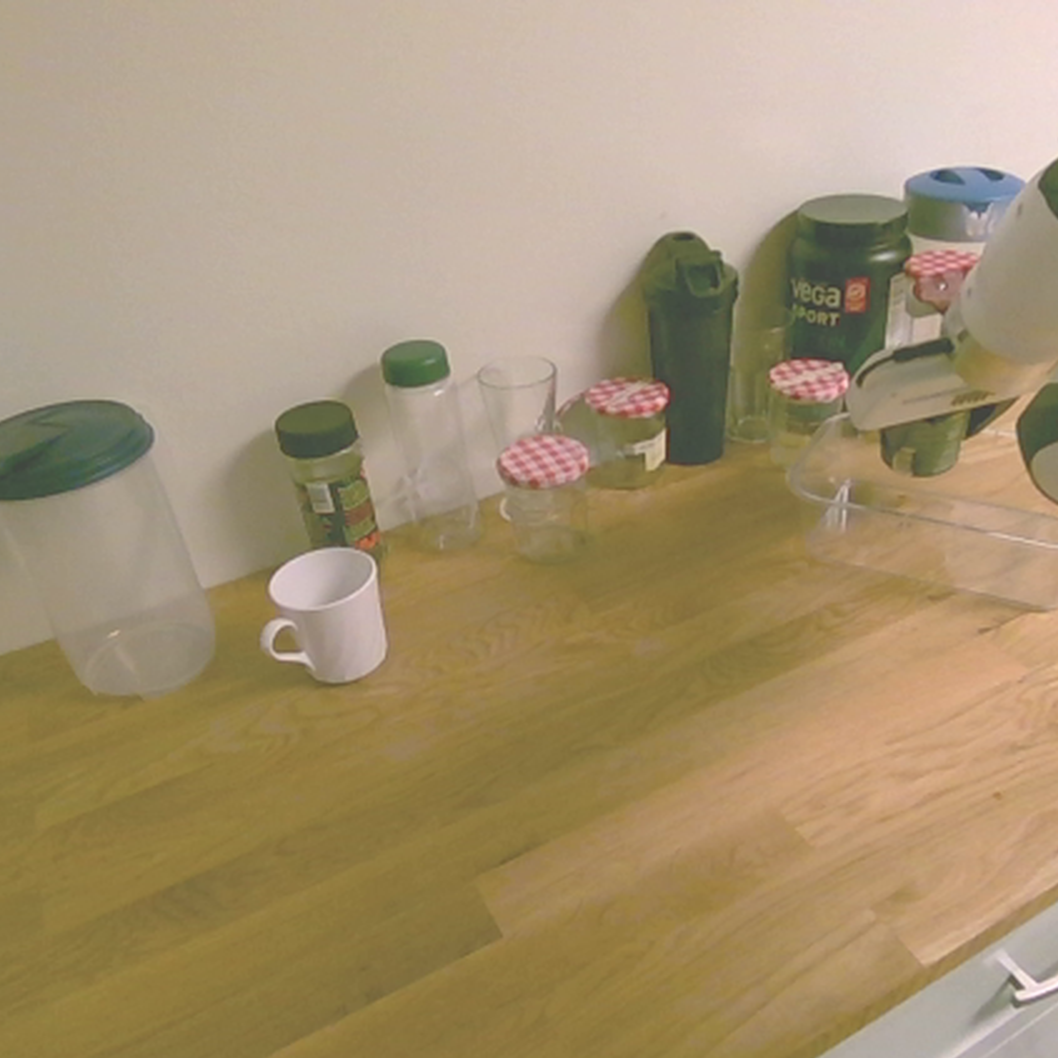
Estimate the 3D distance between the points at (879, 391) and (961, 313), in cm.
8.0
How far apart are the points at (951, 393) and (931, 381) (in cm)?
4.2
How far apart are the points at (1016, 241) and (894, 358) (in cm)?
12.9
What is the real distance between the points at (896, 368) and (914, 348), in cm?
1.8
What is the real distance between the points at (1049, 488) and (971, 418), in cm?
29.9
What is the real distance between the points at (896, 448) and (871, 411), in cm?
12.6
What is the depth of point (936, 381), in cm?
72.5
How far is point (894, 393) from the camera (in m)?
0.73
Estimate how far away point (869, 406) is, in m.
0.74
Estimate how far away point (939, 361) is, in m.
0.72
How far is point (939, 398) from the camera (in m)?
0.76
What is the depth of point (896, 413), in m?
0.77
